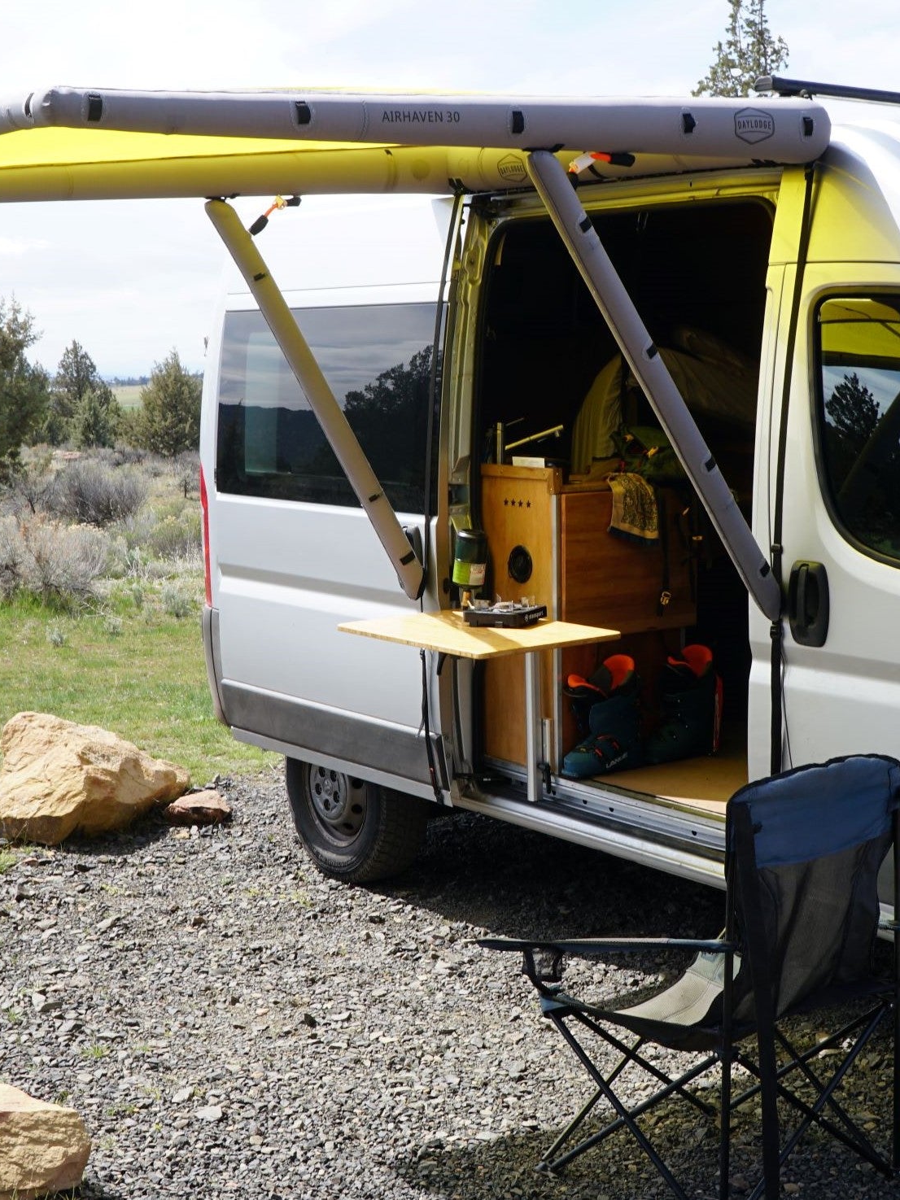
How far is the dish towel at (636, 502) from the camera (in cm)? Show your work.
Edge pixels: (634, 472), (634, 539)
Physical size ≈ 22.9 cm
Apparent size = 539 - 472 = 67 px
Focal length ≈ 1580 px
Distance from the camera = focal length · physical size / apparent size = 1580 · 22.9 / 67 = 540.0 cm
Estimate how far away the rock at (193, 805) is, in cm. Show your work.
Edge pixels: (163, 813), (229, 805)
Physical size ≈ 30.0 cm
Apparent size = √((229 - 163)² + (813 - 805)²) = 66 px
Distance from the camera = focal length · physical size / apparent size = 1580 · 30.0 / 66 = 718.2 cm
